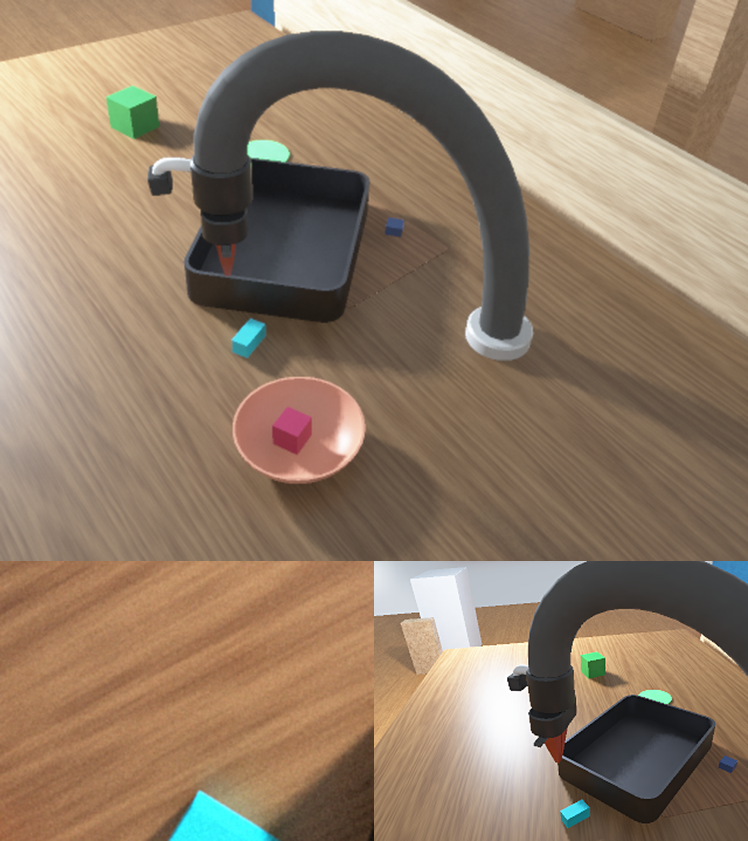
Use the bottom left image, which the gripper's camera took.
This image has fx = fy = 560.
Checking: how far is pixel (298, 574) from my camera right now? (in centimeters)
23 centimeters
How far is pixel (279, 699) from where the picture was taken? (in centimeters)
24 centimeters
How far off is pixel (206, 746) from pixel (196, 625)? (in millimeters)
52 millimeters
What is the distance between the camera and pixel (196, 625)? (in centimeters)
24 centimeters
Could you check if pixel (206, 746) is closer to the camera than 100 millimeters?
No
